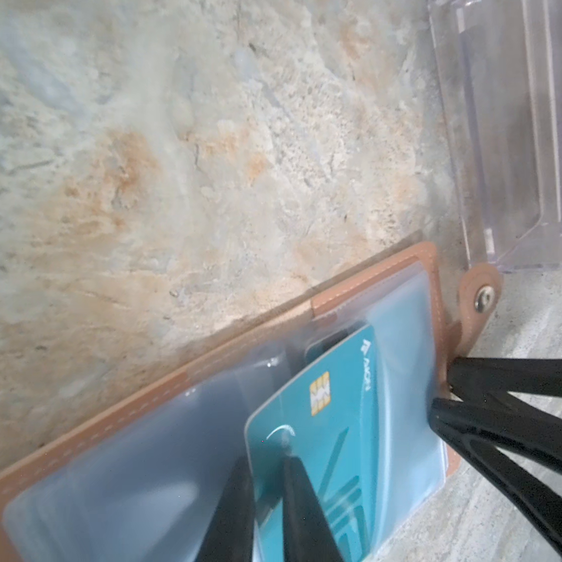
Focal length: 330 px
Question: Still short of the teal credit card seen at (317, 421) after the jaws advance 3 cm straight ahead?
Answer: No.

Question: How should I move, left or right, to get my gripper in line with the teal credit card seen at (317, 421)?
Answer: right

